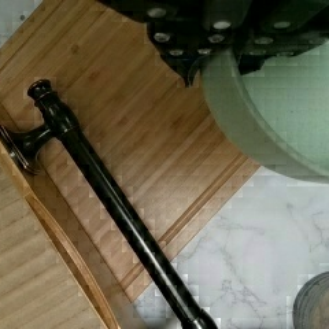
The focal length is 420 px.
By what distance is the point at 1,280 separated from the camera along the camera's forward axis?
1.420 ft

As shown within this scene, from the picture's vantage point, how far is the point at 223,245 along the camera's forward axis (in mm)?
472

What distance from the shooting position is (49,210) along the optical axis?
1.210 feet

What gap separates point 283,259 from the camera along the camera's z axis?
0.475 metres

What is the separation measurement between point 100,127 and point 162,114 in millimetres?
69

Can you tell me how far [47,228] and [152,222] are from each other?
5.22 inches

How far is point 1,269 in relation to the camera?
0.434 m

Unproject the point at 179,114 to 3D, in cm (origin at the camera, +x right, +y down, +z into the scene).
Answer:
(1.7, -5.4, 46.2)

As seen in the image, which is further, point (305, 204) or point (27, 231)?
point (305, 204)

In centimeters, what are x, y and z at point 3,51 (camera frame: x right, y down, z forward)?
(-18.1, -12.8, 46.2)

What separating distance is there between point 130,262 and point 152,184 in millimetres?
87

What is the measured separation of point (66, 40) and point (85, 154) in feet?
0.515

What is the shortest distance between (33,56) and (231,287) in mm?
335

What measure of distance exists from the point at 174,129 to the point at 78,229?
0.485ft

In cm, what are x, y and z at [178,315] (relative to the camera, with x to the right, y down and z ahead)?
(1.2, 13.3, 37.7)

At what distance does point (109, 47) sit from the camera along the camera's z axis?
18.27 inches

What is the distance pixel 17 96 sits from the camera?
0.457m

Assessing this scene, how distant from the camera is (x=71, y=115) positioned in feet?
1.272

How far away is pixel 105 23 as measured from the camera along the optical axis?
0.466m

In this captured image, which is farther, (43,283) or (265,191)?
(265,191)
